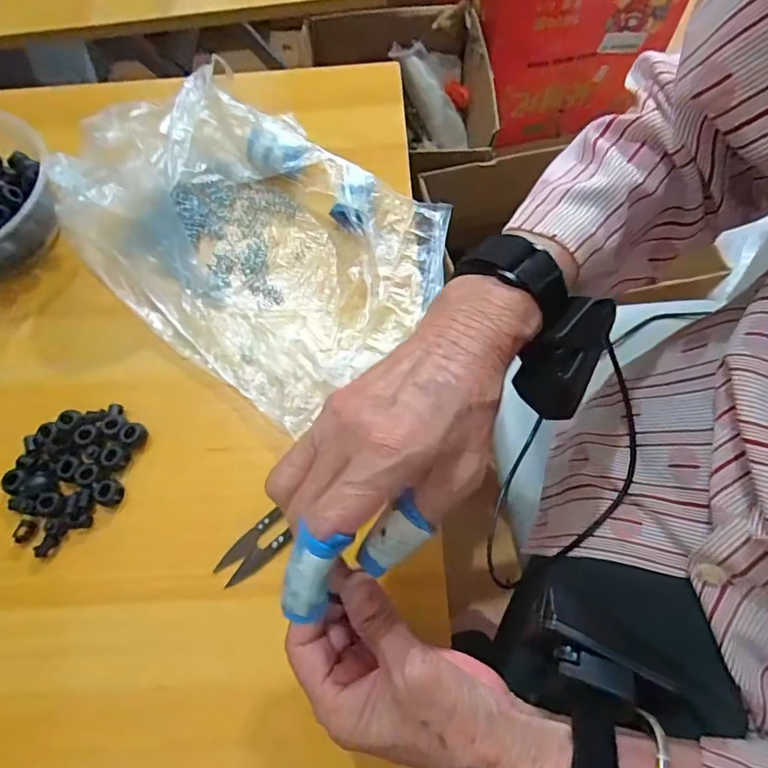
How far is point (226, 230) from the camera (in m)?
0.357
